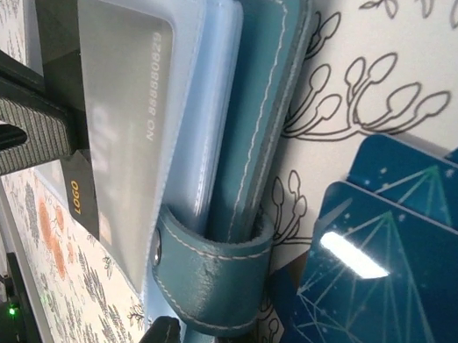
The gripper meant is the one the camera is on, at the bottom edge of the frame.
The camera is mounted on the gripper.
1. Operator question: how far should I jog the arm left/right and up/down to center on the blue VIP card at x=427, y=325? Report lengths in inches.
Jog 1.2 in right and 1.3 in up.
